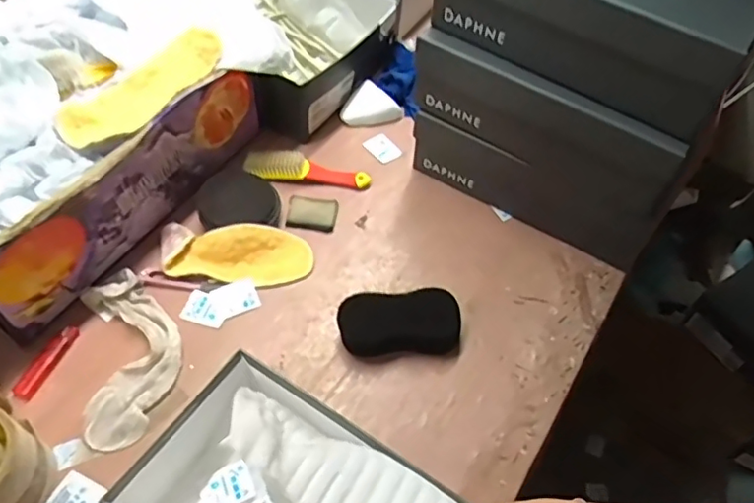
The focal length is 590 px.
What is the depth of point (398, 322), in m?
0.610
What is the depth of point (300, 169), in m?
0.737
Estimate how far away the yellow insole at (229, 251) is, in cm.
66.4
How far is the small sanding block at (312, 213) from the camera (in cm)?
72.4
